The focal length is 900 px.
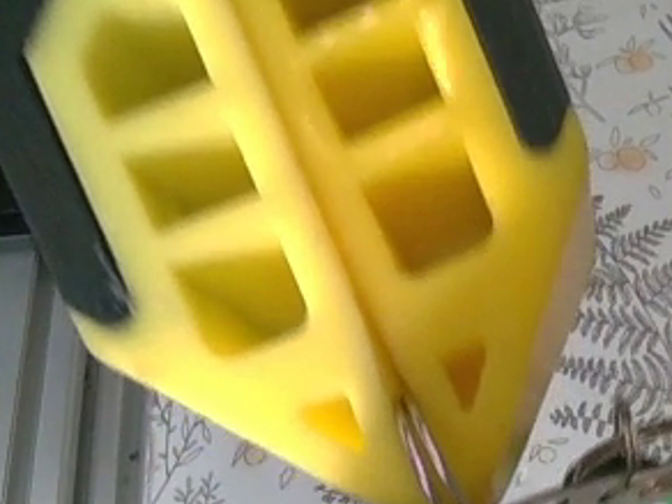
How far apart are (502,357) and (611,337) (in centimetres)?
25.2

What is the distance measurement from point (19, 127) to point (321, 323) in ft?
0.11

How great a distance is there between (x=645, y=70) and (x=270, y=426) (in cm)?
35.2

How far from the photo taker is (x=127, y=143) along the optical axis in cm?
8.7

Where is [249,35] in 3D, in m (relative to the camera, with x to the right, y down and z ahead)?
(-0.008, -0.020, 0.086)

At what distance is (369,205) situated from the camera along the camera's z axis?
0.08 metres

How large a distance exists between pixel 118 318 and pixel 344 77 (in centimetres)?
3.1

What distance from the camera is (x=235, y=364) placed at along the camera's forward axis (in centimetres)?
8.6

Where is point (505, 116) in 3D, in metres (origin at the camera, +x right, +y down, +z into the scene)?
(0.016, -0.012, 0.082)

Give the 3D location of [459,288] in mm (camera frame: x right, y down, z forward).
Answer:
(12, 3, 83)

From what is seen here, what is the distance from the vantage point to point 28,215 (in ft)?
0.30

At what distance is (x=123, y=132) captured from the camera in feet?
0.29

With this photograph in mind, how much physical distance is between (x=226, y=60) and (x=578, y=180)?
0.03m

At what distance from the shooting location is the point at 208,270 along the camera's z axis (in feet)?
0.29

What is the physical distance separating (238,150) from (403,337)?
0.076 feet

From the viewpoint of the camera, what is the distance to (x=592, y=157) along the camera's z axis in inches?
14.48

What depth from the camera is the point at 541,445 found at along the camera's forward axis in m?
0.30

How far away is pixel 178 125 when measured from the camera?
86 millimetres
